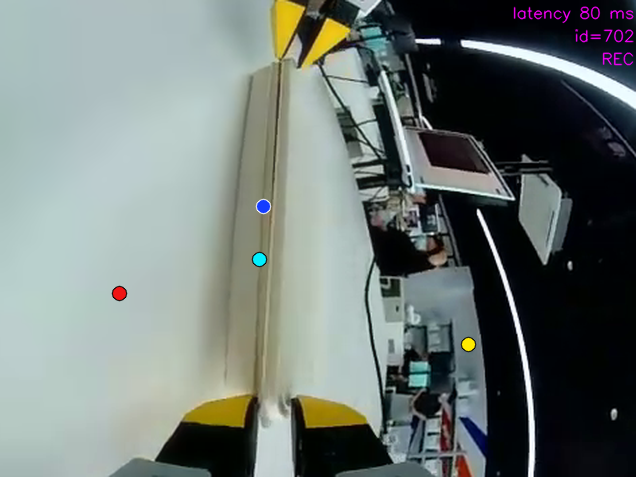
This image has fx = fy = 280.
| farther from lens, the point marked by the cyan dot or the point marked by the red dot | point marked by the cyan dot |
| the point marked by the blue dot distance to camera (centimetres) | 15.1 |
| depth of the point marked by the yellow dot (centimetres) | 454.9 |
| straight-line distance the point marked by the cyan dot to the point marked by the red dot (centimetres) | 7.3 |
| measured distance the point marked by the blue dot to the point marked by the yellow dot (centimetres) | 561.1 |
